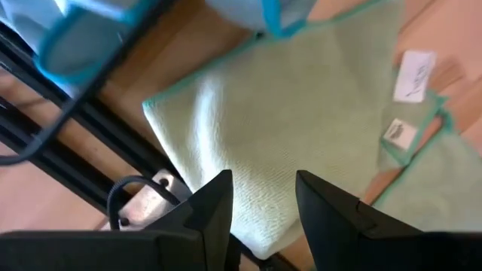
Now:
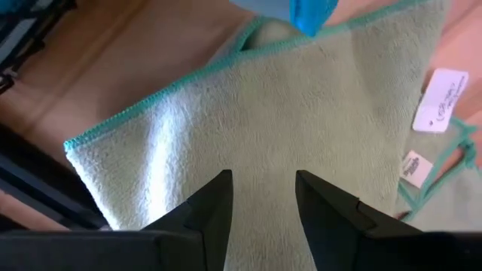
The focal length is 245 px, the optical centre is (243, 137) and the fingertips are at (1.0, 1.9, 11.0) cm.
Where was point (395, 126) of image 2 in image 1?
[373, 94]
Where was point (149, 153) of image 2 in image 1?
[197, 111]
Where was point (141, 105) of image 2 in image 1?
[192, 78]
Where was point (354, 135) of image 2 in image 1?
[342, 102]
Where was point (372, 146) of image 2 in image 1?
[356, 109]
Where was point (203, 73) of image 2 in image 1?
[231, 55]
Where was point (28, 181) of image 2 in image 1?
[115, 134]
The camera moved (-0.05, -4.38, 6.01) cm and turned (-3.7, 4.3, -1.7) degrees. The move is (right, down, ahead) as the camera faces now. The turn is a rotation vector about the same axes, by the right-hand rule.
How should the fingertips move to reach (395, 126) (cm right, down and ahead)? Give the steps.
In image 1: (373, 94)
Lens distortion: small
With the camera's turn undone = (373, 94) rotated by (3.7, -4.3, 1.7) degrees = (353, 83)
Disparity in y = 83 - 126 = -43 px
Pixels from centre = 83 - 137 = -54 px
Depth = (focal length * move down - pixels from centre * move ahead) / disparity = (245 * (-4.38) - (-54) * 6.01) / (-43) = (-1073.1 - (-324.54)) / (-43) = -748.56 / (-43) = 17.4 cm
Right of the camera ≈ 11.0 cm
Down from the camera ≈ -0.8 cm
From the fingertips = (right, down, depth) - fingertips = (11.0, -0.8, 17.4) - (1.0, 1.9, 11.0) = (10.0, -2.7, 6.4) cm
Would the fingertips close on that exact spot? no
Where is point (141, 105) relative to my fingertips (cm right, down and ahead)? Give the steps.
In image 1: (192, 78)
Lens distortion: small
With the camera's turn undone = (192, 78) rotated by (3.7, -4.3, 1.7) degrees = (173, 58)
Disparity in y = 58 - 105 = -47 px
Pixels from centre = 58 - 137 = -79 px
Depth = (focal length * move down - pixels from centre * move ahead) / disparity = (245 * (-4.38) - (-79) * 6.01) / (-47) = (-1073.1 - (-474.79)) / (-47) = -598.31 / (-47) = 12.7 cm
Right of the camera = (x - centre x) * depth / focal length = (141 - 243) * 12.7 / 245 = -5.3 cm
Down from the camera = (y - centre y) * depth / focal length = (105 - 137) * 12.7 / 245 = -1.7 cm
From the fingertips = (right, down, depth) - fingertips = (-5.3, -1.7, 12.7) - (1.0, 1.9, 11.0) = (-6.3, -3.6, 1.7) cm
Would the fingertips close on that exact spot? no
